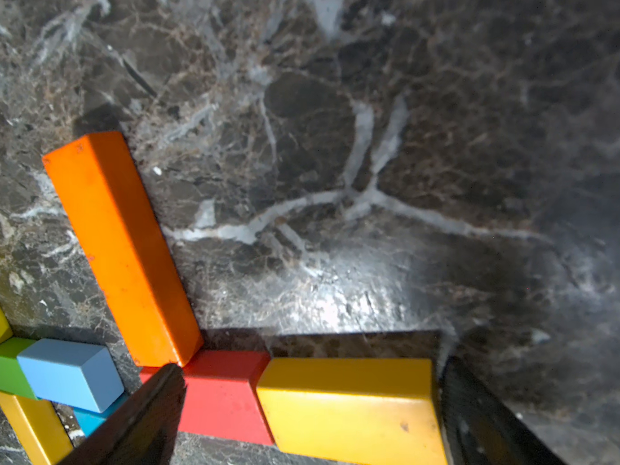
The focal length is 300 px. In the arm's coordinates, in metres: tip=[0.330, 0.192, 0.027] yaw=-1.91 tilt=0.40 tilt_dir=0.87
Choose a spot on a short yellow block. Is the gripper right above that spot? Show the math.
Short yellow block: at (350, 407)
Where the gripper would land: (327, 338)
Gap right in the image ≈ 0.012 m
Gap up in the image ≈ -0.011 m
Image right, in the arm's axes = (cos(yaw), sin(yaw)) = (cos(-1.91), sin(-1.91)) = (-0.333, -0.943)
Image up, in the arm's axes = (-sin(yaw), cos(yaw)) = (0.943, -0.333)
Move = gap right · image right + gap up · image up = 0.012 · (-0.333, -0.943) + (-0.011) · (0.943, -0.333) = (-0.014, -0.008) m
New position = tip + move = (0.330, 0.192) + (-0.014, -0.008) = (0.316, 0.184) m
Distance to move = √((-0.014)² + (-0.008)²) = 0.016 m
Lined up (within 0.02 m)? 0.016 < 0.02, so yes
